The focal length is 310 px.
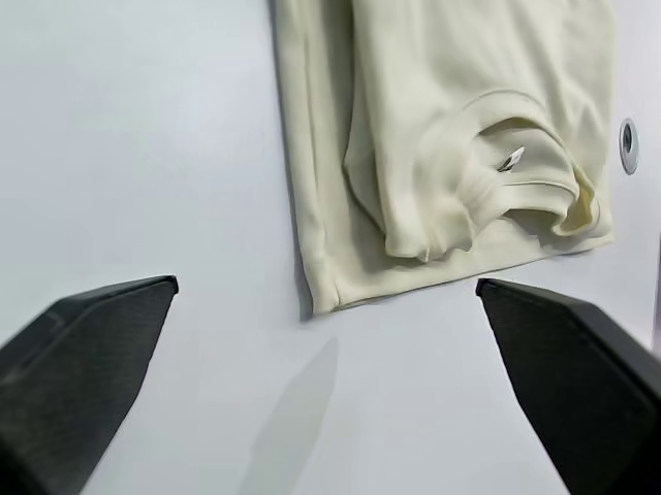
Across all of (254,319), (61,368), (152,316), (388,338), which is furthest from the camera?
(388,338)

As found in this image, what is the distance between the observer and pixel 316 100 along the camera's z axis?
0.12 m

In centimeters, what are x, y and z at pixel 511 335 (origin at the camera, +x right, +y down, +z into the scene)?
(4.8, 1.9, 8.4)

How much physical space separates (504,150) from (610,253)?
20.4 cm

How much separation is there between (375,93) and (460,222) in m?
0.07

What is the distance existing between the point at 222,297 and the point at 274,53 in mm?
95

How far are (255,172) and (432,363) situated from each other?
5.07 inches

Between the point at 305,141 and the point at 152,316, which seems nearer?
the point at 152,316

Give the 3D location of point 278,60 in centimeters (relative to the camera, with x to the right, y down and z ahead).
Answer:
(-2.0, -7.8, 12.0)

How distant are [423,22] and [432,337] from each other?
149 millimetres

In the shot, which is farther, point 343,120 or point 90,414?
point 343,120

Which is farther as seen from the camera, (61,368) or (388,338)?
(388,338)

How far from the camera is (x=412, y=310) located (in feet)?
0.51

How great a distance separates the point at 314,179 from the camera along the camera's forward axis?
124mm

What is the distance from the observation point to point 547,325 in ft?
0.22

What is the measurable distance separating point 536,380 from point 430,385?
0.10 m

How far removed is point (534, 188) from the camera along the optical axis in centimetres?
19.2

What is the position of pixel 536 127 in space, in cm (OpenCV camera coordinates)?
(11.8, -7.9, 18.0)

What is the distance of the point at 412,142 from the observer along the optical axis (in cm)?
13.5

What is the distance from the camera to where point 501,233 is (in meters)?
0.19

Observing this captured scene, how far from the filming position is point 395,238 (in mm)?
135

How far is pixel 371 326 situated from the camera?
143 mm

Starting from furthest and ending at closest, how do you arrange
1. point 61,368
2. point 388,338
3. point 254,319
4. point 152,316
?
point 388,338 > point 254,319 > point 152,316 > point 61,368
